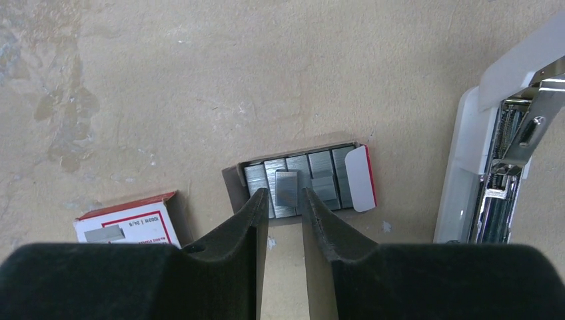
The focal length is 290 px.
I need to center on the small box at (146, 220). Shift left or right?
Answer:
Left
